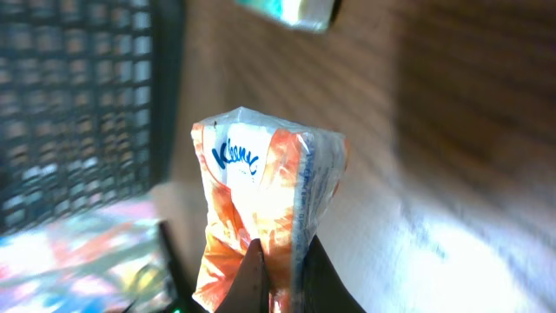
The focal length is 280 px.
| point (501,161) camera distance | 0.10m |
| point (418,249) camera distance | 0.13m |
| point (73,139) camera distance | 0.36m |
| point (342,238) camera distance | 0.17m |
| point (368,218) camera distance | 0.16m |
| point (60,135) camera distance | 0.35m |
